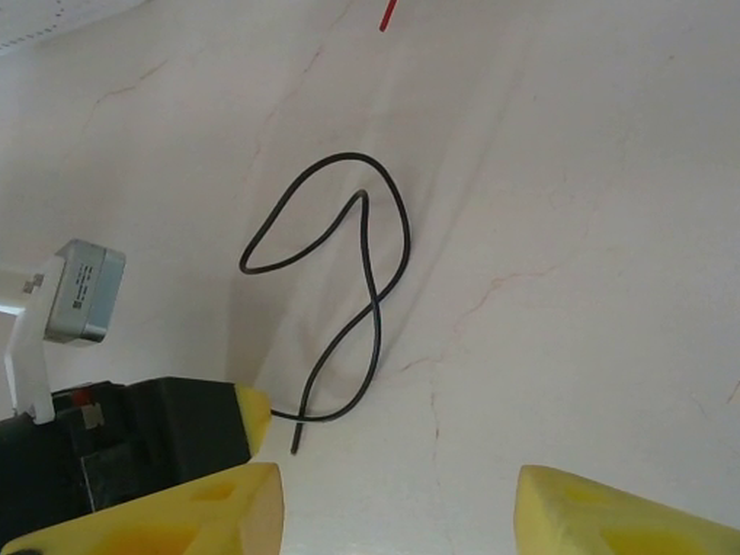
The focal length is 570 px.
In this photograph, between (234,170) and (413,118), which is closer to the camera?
(413,118)

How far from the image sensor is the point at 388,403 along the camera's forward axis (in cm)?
28.0

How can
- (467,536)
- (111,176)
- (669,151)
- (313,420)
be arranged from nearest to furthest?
(669,151), (467,536), (313,420), (111,176)

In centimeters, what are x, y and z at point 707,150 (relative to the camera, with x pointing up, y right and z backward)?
(5.0, 13.3, -22.0)

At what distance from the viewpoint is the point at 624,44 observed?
0.239m

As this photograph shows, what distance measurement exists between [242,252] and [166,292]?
65mm

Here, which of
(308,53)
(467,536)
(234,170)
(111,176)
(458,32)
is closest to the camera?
(467,536)

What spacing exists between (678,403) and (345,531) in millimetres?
170

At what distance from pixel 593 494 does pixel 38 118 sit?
1.613ft

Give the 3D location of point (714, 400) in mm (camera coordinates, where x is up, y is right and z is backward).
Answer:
(-47, 132, -212)

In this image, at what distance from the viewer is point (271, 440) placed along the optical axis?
314mm

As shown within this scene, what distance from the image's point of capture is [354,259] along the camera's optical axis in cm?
29.6

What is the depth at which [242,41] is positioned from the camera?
348 millimetres

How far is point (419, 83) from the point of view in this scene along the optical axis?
11.27 inches

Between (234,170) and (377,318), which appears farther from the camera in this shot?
(234,170)

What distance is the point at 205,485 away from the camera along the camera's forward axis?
0.271 feet

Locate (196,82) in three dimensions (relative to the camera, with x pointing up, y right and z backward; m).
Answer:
(0.123, -0.109, -0.364)

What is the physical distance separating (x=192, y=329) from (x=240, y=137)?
119 millimetres

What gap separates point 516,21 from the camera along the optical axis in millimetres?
263

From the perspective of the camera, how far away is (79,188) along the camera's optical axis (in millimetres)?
416

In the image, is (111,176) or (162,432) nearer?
(162,432)

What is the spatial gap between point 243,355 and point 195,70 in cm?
18.3

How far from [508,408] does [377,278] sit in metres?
0.090
